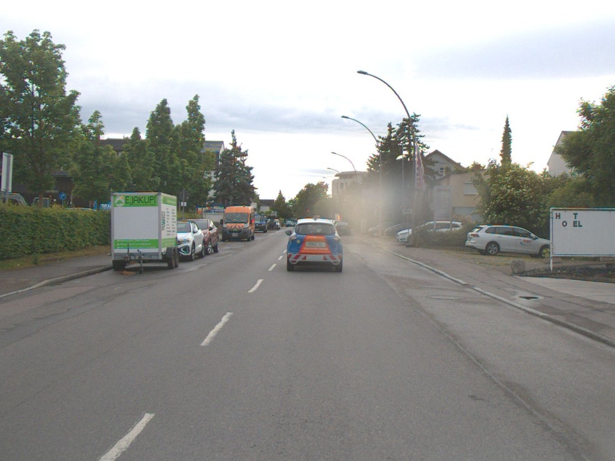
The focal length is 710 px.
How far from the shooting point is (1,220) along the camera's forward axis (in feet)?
69.8

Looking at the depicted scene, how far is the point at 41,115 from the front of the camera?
82.9 ft

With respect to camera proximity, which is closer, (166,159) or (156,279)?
(156,279)

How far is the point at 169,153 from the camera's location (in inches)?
1792

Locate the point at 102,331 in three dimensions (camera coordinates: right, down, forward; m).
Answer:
(-2.86, 1.35, 10.12)

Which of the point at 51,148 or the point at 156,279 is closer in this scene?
the point at 156,279

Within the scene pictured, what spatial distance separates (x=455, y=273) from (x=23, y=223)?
13691mm

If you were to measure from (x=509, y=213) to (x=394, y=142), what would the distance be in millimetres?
36347

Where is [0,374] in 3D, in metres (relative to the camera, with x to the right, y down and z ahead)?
(-3.15, 1.41, 7.48)

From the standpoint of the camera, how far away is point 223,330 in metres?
10.0

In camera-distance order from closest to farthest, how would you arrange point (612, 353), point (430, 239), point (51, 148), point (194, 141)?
point (612, 353) < point (51, 148) < point (430, 239) < point (194, 141)

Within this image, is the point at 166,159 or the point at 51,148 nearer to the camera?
the point at 51,148

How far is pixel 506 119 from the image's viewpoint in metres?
73.1

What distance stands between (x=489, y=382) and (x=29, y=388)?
4.37 meters

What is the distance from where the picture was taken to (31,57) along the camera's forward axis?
25.0 meters

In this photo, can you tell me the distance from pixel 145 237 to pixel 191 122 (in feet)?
115

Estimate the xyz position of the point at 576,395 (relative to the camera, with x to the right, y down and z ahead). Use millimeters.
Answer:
(2475, 1452, 6499)

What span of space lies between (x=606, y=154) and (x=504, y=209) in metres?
17.6

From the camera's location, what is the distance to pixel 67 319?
11.6 m

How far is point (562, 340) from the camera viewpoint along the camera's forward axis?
32.5 ft

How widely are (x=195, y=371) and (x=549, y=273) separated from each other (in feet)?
54.7

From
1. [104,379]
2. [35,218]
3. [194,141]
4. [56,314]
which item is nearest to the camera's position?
[104,379]

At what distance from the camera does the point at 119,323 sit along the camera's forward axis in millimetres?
10947
